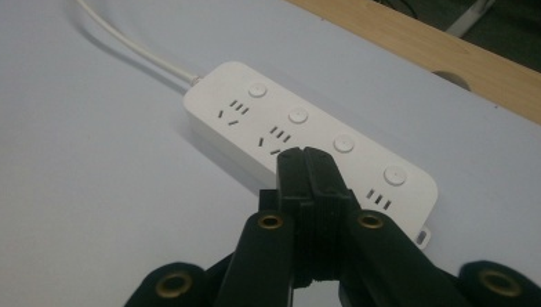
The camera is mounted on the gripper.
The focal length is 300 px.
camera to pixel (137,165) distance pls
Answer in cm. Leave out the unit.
24.8
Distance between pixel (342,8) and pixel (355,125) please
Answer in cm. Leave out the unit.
20.0
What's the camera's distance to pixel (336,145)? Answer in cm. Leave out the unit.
21.8
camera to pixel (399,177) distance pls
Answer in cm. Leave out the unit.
20.4
